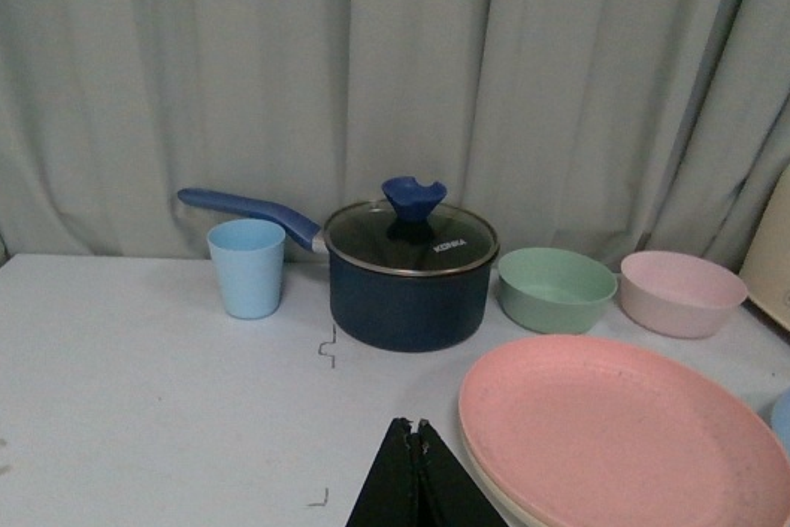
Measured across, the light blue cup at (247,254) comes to 6.2 centimeters.
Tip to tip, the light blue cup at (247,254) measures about 10.2 centimeters.
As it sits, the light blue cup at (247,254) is 8.4 centimeters tall.
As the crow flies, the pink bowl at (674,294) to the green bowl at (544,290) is 14.2 centimeters.
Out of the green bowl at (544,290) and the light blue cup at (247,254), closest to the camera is the light blue cup.
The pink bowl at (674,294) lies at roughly 64.9 centimeters from the camera.
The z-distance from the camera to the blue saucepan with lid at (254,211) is 61.2 centimeters.
